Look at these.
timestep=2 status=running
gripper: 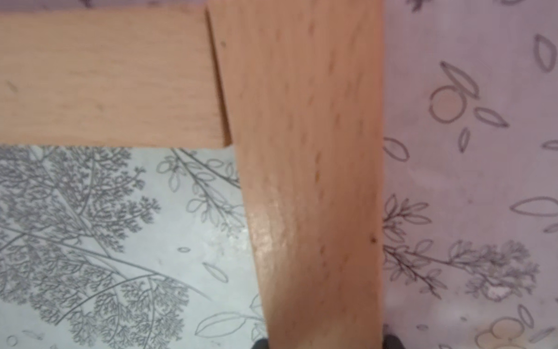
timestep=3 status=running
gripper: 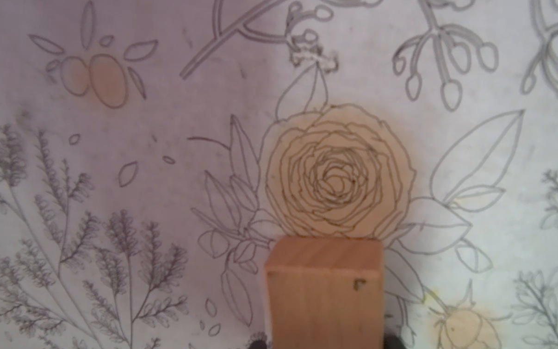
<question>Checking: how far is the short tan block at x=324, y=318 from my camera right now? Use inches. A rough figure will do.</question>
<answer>Roughly 3 inches from the viewpoint.</answer>
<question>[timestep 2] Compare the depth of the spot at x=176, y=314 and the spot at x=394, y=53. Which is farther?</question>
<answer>The spot at x=176, y=314 is further.</answer>
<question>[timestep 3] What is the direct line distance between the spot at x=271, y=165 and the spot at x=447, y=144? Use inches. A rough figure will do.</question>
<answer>Best guess: 2 inches.</answer>
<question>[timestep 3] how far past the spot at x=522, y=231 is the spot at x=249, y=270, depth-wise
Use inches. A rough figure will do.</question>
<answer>My estimate is 1 inch.</answer>
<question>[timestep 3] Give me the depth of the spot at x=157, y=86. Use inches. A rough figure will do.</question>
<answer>It's about 3 inches away.</answer>
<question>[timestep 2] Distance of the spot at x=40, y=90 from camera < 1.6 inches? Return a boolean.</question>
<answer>false</answer>
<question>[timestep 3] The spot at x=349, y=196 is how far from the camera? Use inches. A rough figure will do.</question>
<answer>The camera is 3 inches from the spot at x=349, y=196.</answer>
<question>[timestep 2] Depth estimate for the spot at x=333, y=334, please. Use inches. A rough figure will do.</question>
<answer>Depth: 3 inches.</answer>
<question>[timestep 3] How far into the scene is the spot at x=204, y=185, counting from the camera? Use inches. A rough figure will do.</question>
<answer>Somewhere near 4 inches.</answer>
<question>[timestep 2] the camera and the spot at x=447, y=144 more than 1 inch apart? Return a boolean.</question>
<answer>true</answer>
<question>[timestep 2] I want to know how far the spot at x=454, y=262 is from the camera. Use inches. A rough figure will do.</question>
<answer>Estimated at 3 inches.</answer>
